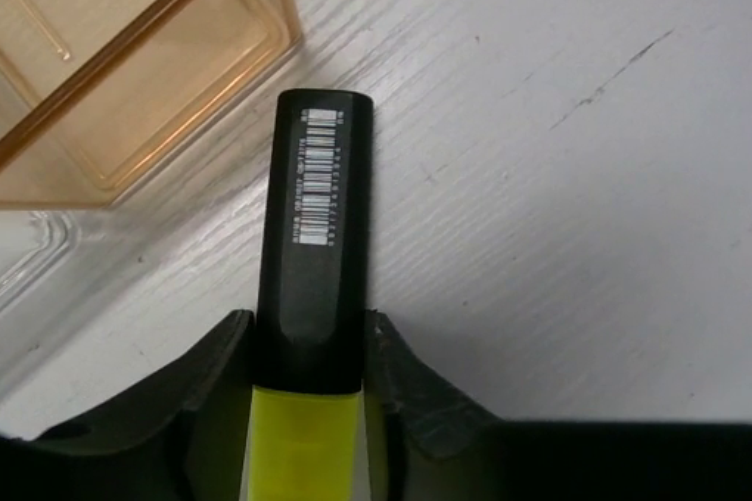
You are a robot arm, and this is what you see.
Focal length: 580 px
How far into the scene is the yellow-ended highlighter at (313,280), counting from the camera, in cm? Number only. 13.8
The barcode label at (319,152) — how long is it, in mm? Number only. 33
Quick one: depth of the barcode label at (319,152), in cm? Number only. 13.9
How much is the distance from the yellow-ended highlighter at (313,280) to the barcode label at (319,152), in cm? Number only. 3.1
